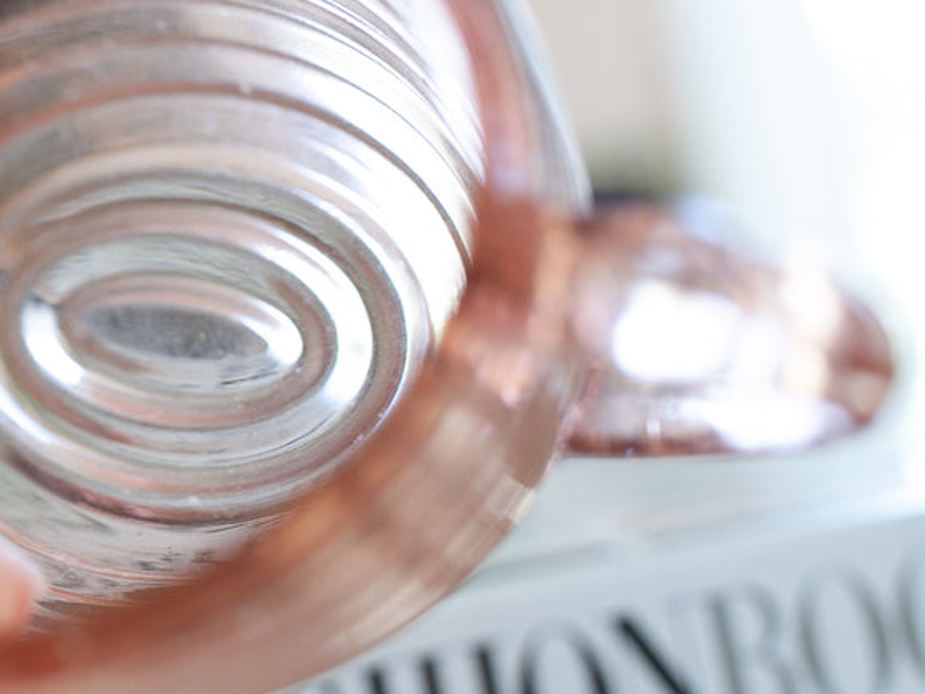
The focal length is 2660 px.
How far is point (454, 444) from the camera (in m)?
0.173
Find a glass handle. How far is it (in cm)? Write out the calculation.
Position in the image: (716, 340)
Edge pixels: (572, 297), (889, 391)
Span in pixels = sqrt((889 - 572)**2 + (391 - 297)**2) = 331 px
Actual span ~ 2.8 cm
Distance = focal length * actual span / span in pixels = 2660 * 2.8 / 331 = 22.5 cm
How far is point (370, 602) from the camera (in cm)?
17.5
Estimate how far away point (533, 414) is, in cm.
17.4
